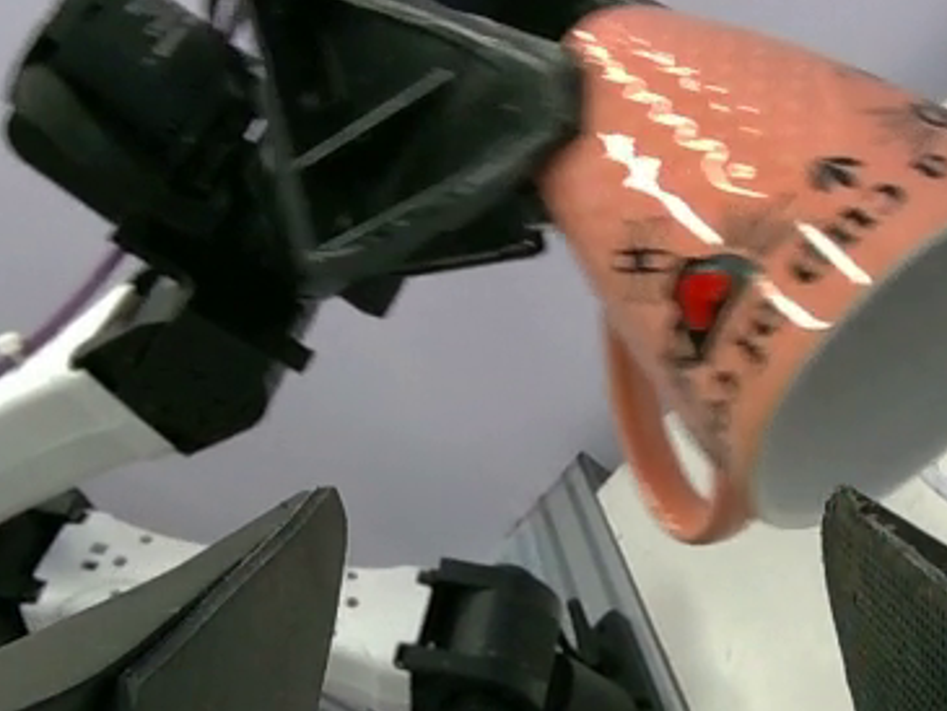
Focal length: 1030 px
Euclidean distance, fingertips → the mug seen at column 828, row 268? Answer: 1.9 inches
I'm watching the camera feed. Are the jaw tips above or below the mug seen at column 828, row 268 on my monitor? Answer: below
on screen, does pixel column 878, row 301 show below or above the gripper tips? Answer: above
